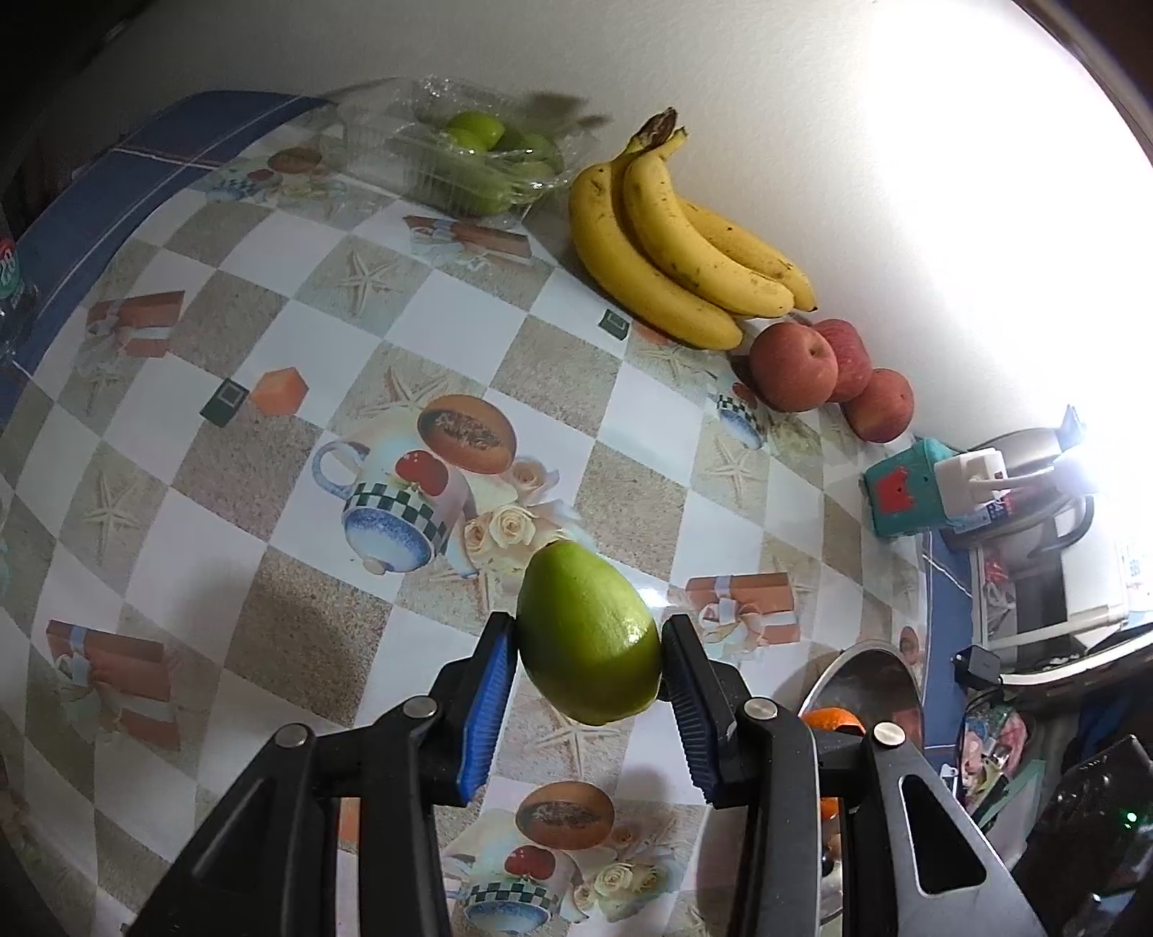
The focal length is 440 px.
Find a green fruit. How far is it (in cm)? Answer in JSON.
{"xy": [588, 635], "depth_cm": 10.5}
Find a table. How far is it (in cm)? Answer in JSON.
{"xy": [215, 533], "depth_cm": 15.1}
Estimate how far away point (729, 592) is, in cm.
25.9
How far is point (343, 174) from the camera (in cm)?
22.7
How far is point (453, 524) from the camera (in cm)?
20.2
